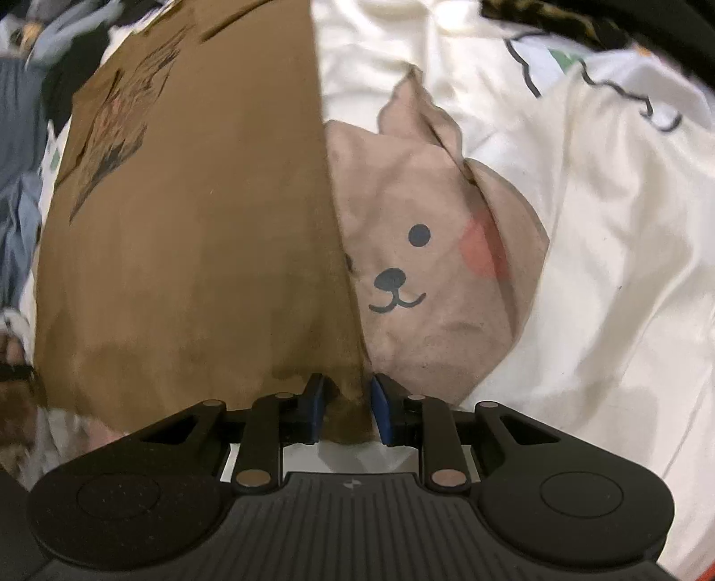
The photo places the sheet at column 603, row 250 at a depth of 11.5 cm.
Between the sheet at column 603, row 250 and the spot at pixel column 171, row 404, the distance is 26.1 cm.
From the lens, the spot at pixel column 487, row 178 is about 13.1 cm away.
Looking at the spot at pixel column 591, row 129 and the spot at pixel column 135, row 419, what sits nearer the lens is the spot at pixel column 591, row 129.
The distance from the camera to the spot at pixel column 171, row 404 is 19.5 cm.
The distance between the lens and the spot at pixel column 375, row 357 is 16.1 cm.
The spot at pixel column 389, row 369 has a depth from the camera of 15.8 cm.
